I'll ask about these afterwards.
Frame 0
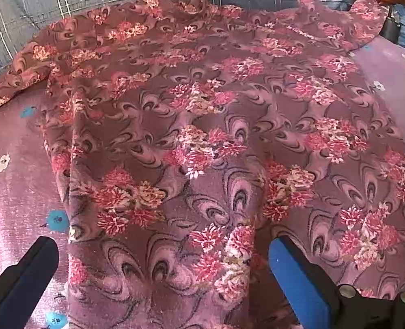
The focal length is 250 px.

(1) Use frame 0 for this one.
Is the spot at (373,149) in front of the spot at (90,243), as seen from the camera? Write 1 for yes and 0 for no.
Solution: 0
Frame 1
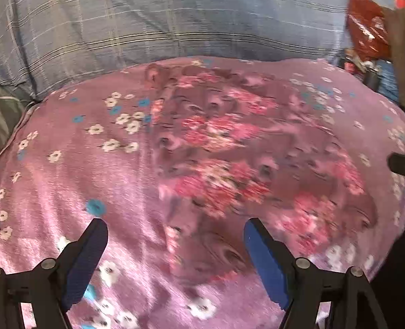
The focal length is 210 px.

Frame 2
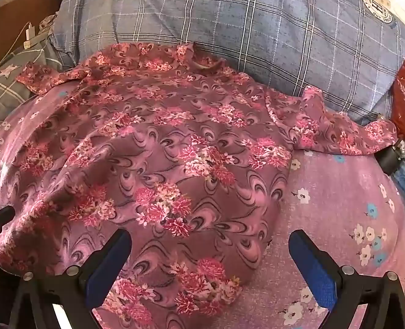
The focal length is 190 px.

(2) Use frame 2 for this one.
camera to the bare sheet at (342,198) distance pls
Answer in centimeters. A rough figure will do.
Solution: 19
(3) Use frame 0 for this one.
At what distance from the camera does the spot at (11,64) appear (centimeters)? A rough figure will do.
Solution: 30
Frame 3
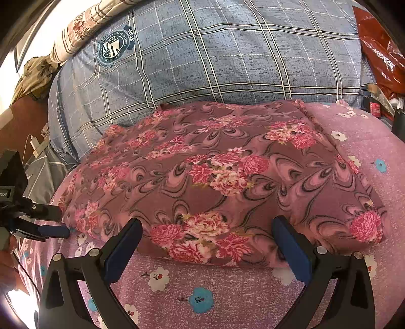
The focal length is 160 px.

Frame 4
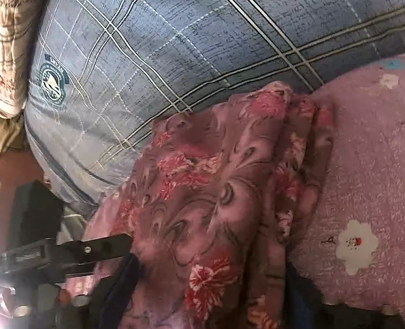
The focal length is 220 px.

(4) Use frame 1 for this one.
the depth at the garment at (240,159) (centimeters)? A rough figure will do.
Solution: 18
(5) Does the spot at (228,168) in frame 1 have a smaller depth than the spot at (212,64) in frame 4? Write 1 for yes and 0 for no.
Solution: 1
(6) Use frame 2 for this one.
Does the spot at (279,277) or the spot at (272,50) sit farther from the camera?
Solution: spot at (272,50)
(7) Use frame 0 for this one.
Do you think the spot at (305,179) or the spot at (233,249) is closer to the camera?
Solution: spot at (233,249)
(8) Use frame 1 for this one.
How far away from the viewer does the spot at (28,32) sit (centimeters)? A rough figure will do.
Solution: 28
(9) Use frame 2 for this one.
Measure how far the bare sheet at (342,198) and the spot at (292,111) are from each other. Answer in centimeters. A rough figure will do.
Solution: 17
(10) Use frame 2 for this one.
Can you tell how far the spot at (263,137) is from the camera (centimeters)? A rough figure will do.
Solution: 23
